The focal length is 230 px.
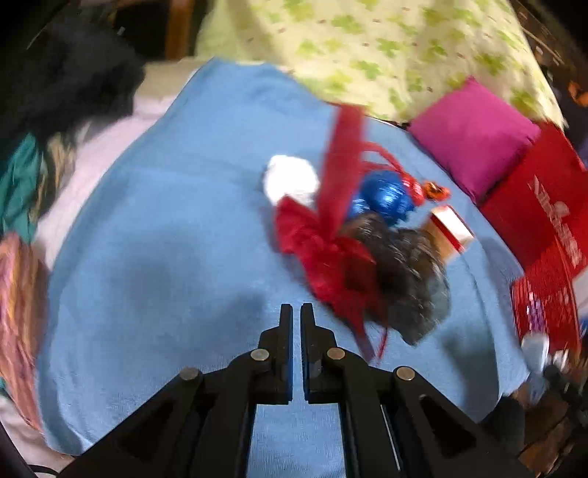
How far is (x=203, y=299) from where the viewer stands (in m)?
0.168

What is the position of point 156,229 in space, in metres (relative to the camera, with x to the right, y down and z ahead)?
(-0.135, -0.022, 0.191)

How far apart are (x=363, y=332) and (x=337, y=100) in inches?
29.50

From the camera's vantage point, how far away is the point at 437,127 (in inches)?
18.85

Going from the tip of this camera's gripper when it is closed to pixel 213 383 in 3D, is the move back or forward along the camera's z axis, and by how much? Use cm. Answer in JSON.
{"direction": "back", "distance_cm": 6.6}

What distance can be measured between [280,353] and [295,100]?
56.3 centimetres

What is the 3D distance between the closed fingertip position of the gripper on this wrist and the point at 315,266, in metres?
0.054

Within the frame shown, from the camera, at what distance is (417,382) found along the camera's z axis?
5.7 cm

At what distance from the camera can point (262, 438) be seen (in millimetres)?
124

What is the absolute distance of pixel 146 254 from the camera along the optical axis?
175 millimetres

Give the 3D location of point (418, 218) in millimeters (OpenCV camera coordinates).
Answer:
(185, -50, 294)

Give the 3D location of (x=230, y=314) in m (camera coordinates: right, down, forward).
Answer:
(-0.049, 0.049, 0.167)

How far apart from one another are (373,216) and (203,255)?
15.3cm

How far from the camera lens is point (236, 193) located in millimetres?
242

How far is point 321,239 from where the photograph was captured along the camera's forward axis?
0.172 m

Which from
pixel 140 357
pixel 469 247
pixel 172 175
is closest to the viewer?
pixel 140 357

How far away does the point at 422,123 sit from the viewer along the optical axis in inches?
21.26

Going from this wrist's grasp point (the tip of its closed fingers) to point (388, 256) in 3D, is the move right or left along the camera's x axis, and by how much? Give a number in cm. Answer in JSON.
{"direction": "right", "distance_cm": 6.9}

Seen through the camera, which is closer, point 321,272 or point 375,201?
point 321,272

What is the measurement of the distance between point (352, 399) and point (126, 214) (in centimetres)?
25.4

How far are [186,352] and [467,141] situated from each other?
68.8 centimetres

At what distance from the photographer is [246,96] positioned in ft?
1.350

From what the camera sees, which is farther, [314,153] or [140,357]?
[314,153]

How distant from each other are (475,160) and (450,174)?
94 mm

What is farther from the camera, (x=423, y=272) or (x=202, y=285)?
(x=202, y=285)

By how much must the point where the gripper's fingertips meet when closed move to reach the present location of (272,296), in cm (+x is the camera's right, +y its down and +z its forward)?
(-1.7, 0.2, 5.3)

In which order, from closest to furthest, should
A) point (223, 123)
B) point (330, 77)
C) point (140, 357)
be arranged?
point (140, 357)
point (223, 123)
point (330, 77)
